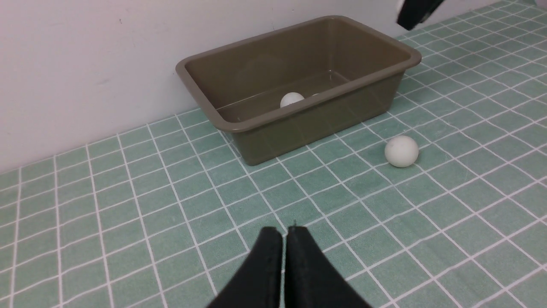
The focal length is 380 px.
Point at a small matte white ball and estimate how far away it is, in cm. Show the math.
Pixel: (401, 151)
Edge pixels: (384, 151), (418, 151)
Apparent size = 418 - 384 = 34 px
Actual size: about 4.0 cm
Distance = focal length * actual size / apparent size = 380 * 4.0 / 34 = 44.7 cm
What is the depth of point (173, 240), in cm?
44.7
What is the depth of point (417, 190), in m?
0.467
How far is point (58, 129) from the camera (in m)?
0.594
